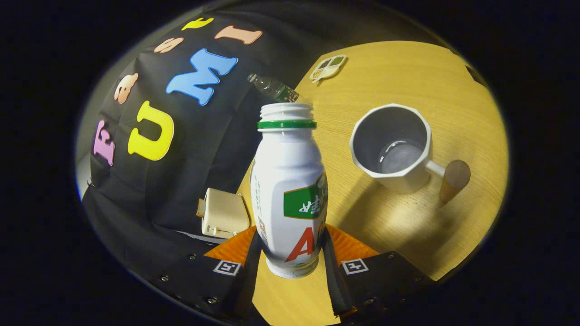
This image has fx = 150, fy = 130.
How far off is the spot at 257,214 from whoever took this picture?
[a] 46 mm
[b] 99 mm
[b]
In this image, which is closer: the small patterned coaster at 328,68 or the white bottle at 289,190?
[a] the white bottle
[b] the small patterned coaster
[a]
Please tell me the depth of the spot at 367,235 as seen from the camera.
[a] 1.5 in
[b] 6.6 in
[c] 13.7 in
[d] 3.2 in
[b]
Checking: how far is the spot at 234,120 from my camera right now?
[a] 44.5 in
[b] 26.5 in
[b]
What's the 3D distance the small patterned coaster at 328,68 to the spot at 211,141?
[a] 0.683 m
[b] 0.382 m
[a]
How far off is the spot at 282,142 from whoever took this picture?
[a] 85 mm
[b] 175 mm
[a]
